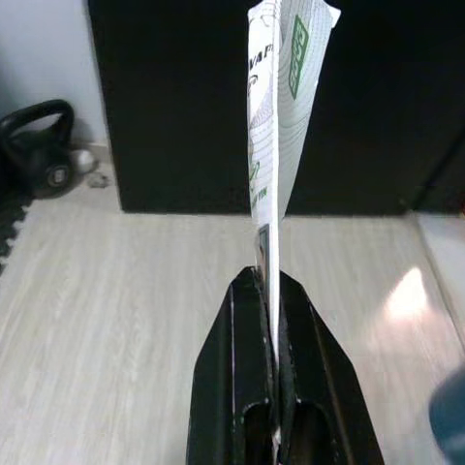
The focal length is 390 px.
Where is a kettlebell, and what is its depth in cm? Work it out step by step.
Position in the image: (38, 154)
Opposite edges: (34, 105), (34, 196)
Span in pixels = 196 − 105 = 91 px
Actual span ≈ 21.9 cm
Depth = focal length × actual span / span in pixels = 390 × 21.9 / 91 = 93.9 cm
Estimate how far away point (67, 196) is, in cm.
100.6
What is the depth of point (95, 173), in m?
1.06
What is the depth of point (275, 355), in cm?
7.3
